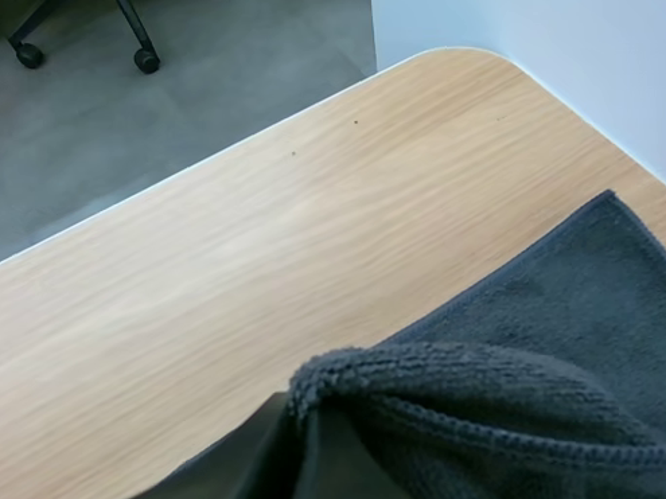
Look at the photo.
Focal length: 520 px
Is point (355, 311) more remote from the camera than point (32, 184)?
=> no
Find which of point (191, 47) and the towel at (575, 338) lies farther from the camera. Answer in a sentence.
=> From the camera's viewpoint, the farther of point (191, 47) and the towel at (575, 338) is point (191, 47).
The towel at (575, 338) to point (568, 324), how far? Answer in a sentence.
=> Taking depth into account, the towel at (575, 338) and point (568, 324) are 0.007 m apart.
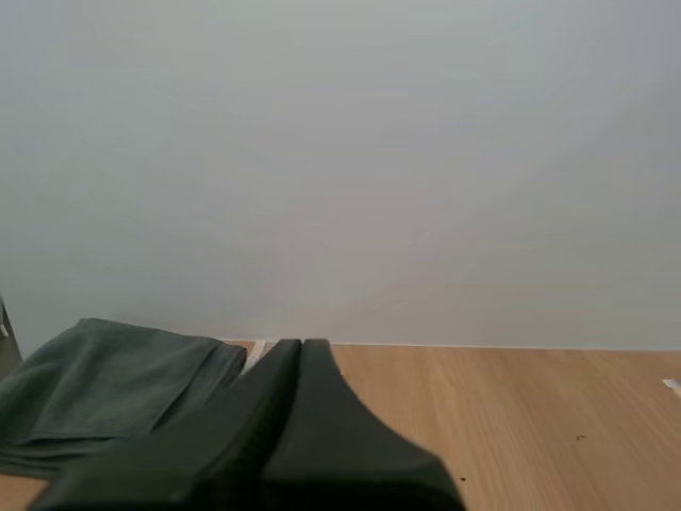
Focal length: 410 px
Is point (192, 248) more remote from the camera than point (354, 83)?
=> yes
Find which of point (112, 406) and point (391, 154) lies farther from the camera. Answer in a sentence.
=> From the camera's viewpoint, the farther of point (112, 406) and point (391, 154) is point (391, 154).
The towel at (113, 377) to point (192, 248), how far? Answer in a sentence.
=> Taking depth into account, the towel at (113, 377) and point (192, 248) are 0.158 m apart.
